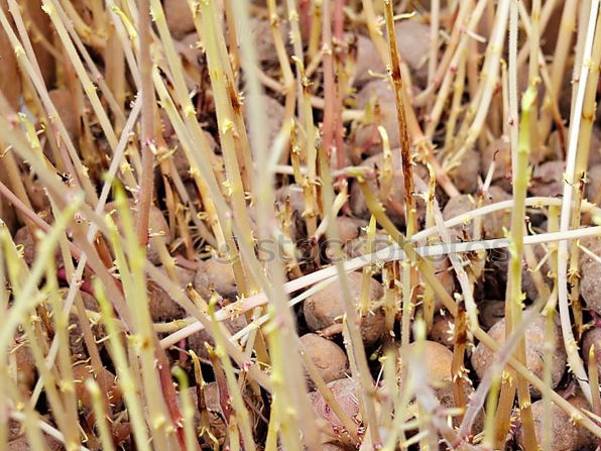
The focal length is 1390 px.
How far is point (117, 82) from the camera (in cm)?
102.7
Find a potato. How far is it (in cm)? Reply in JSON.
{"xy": [531, 349], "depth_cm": 84.4}
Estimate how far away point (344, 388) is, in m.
0.824
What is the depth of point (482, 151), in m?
1.051
